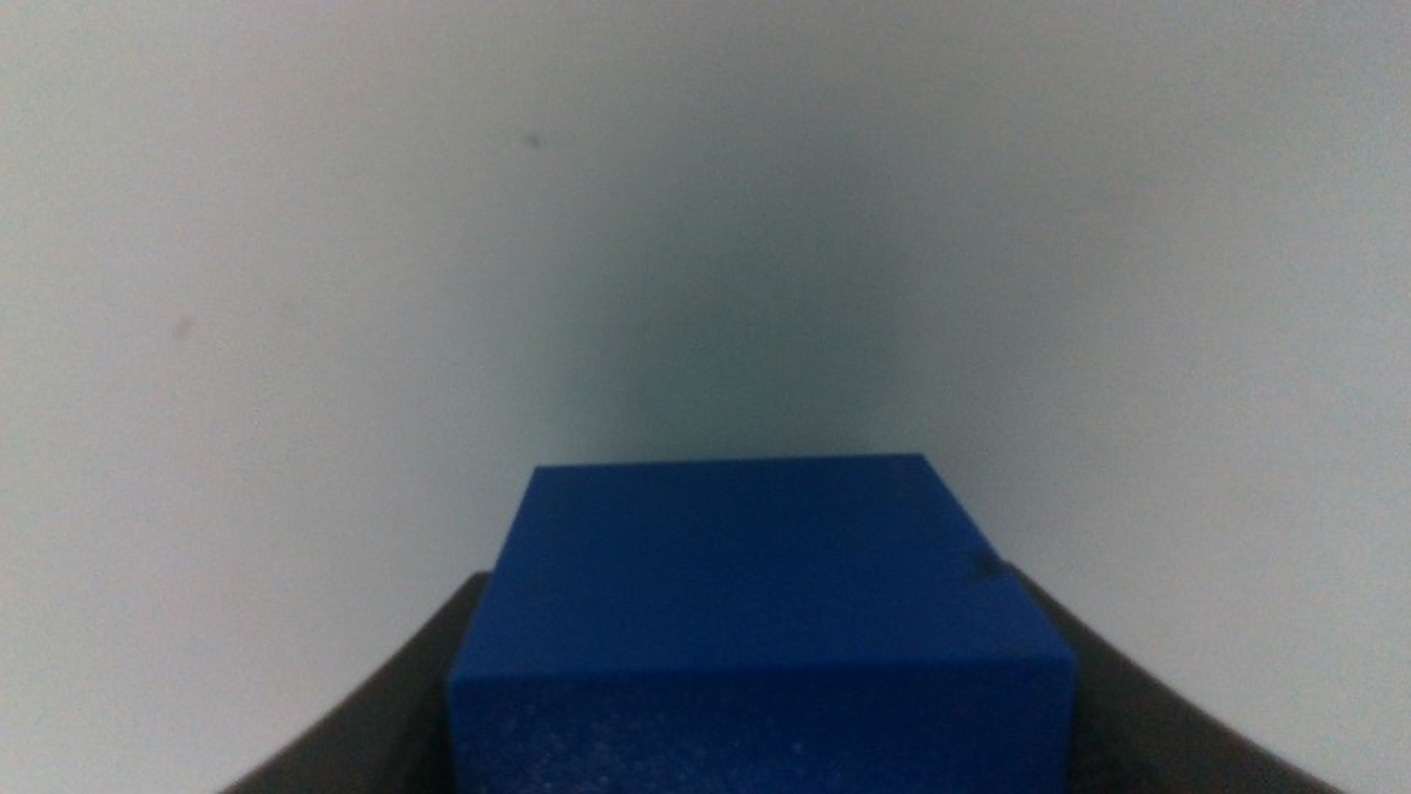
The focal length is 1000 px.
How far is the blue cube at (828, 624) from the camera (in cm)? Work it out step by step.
Physical span ≈ 5.5 cm
Edges: (475, 624), (1048, 624)
Span in pixels = 1048 - 475 = 573 px
Depth = focal length * physical span / span in pixels = 1000 * 5.5 / 573 = 9.6 cm
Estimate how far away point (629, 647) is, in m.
0.092
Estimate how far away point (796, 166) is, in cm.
12.9
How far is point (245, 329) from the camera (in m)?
0.131
